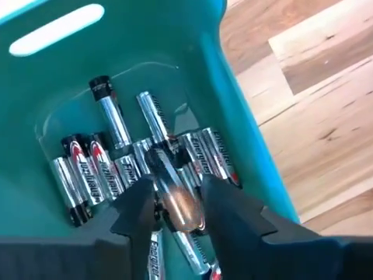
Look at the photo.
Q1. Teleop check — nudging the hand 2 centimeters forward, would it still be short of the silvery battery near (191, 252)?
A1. Yes.

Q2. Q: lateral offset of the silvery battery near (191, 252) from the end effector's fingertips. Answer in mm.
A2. Right by 12 millimeters.

